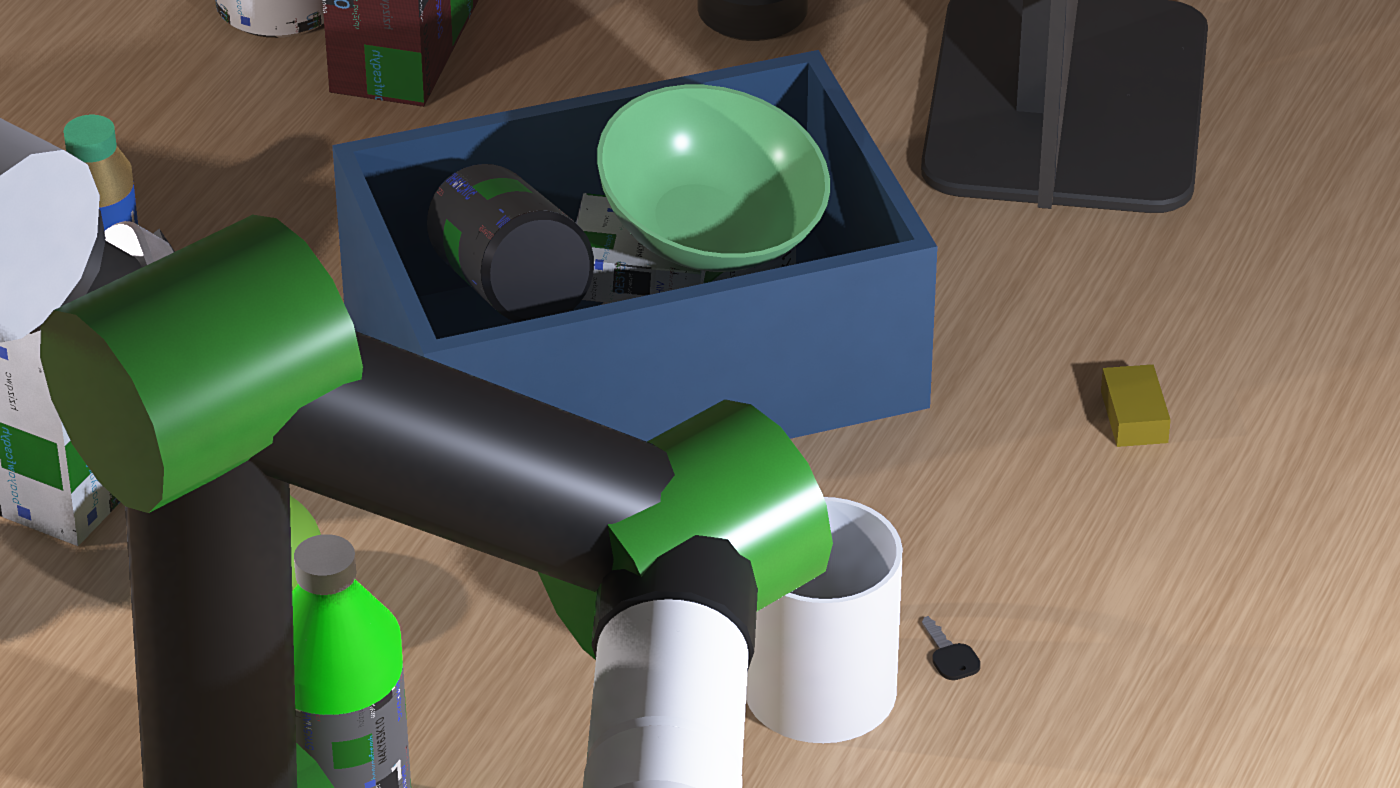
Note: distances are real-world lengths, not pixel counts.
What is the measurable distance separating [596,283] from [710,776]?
679 mm

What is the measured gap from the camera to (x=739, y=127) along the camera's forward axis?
2403mm

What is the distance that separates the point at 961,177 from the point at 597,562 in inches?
31.08

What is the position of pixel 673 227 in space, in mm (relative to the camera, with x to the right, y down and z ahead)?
(-15, -96, 2374)

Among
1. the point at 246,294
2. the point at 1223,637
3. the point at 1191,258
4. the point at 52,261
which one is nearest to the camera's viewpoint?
the point at 246,294

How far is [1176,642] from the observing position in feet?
7.38

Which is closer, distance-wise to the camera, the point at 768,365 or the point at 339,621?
the point at 339,621

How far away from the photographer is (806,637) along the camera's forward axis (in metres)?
2.14

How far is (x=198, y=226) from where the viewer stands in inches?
99.66

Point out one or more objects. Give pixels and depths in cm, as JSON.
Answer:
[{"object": "bottle", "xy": [347, 671], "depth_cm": 203.7}, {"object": "monitor", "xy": [1106, 108], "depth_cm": 260.6}]

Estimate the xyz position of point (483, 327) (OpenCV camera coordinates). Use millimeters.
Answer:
(-129, -40, 2452)

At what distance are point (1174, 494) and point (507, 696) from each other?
407 mm

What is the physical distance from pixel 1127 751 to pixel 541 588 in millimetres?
339

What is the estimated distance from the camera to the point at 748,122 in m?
2.40

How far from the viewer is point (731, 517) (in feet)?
6.01

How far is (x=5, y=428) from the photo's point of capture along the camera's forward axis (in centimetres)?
227.7

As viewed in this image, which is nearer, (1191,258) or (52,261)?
(52,261)

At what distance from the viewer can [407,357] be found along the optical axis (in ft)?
5.82
